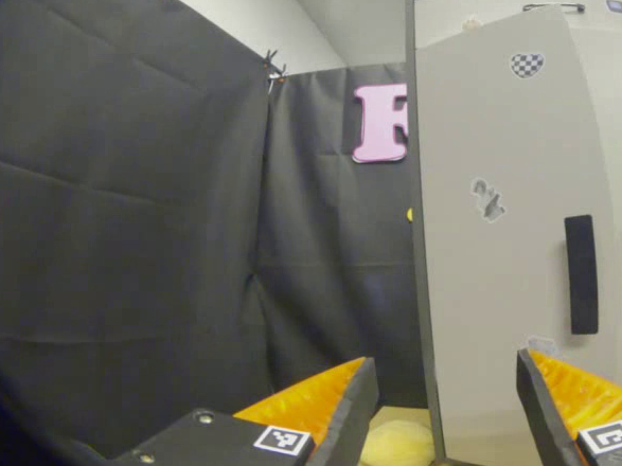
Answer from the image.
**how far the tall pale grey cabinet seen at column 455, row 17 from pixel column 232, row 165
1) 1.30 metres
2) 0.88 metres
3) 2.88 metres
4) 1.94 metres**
2)

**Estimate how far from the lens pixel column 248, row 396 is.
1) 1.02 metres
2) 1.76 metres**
1)

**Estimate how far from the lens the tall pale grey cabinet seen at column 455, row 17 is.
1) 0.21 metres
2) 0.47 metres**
2)

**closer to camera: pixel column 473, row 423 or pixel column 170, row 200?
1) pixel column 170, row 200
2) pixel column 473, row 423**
2)

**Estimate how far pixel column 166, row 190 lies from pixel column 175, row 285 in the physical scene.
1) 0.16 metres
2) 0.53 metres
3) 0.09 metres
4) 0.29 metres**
4)

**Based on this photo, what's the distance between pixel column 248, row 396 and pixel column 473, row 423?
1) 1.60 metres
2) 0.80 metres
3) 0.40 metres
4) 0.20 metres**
2)

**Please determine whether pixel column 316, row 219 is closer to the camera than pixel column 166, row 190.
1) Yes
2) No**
2)

